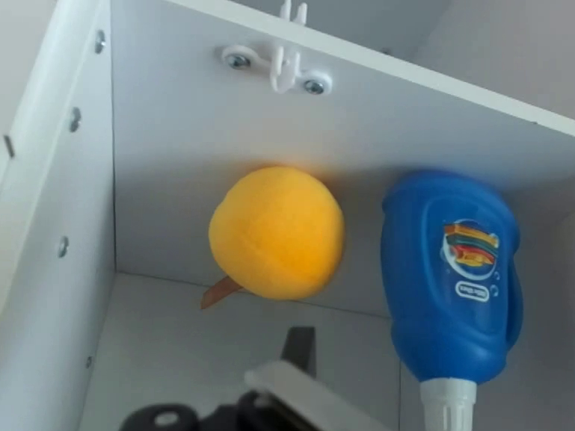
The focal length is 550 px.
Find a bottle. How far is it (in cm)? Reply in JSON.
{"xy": [452, 274], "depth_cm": 24.5}
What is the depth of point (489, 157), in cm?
26.0
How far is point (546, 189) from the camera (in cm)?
28.4
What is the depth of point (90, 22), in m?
0.172
